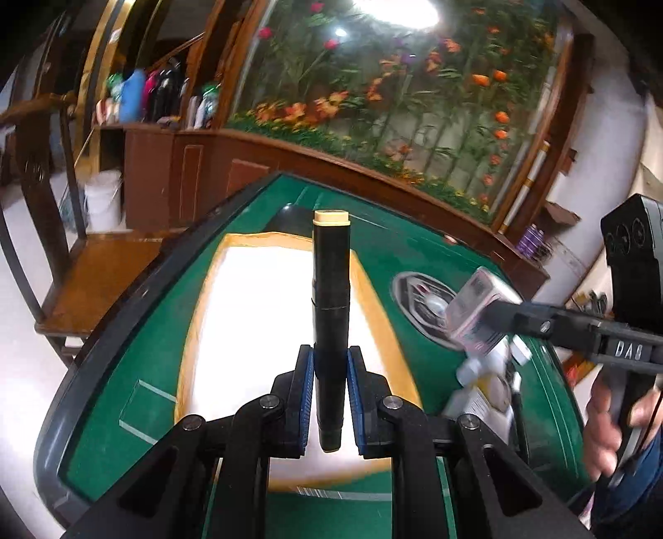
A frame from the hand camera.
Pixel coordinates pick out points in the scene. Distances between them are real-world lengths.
As the crow flies, the point at 443,376 to the point at 476,222 is one hundred thirty-nine centimetres.
Subtracting the depth of the point at 443,376 from that of the point at 447,128 gives eighty-three centimetres.
Comparing how far the point at 369,244 and the point at 502,319 are from the camera, the nearer is the point at 502,319.
From the camera, the point at 151,137 is more distant than the point at 148,286 by seventy-five centimetres.
The point at 476,222 is at a depth of one hundred thirty-four centimetres.
